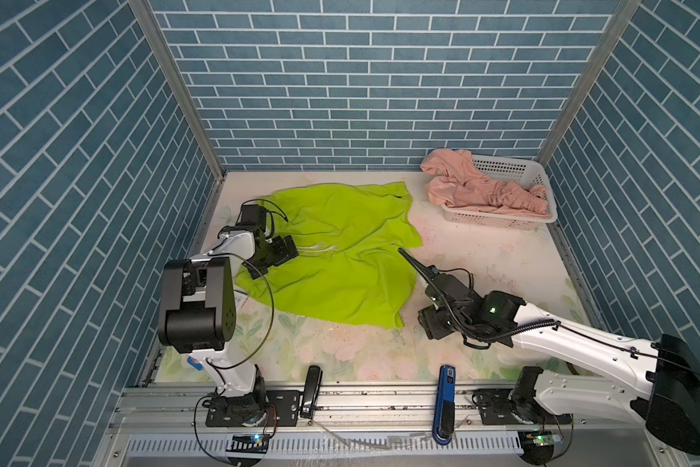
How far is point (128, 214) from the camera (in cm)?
80.1
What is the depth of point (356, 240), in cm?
102.4
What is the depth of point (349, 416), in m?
0.745
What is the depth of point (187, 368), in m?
0.814
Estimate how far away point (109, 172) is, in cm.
74.1
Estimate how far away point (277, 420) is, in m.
0.732
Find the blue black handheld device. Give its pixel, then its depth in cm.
(443, 428), 68.6 cm
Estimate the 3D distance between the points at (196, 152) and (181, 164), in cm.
10.9
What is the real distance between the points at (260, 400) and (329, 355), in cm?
20.1
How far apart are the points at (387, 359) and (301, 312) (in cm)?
25.8
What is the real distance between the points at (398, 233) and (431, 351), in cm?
35.7
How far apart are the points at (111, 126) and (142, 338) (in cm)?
53.1
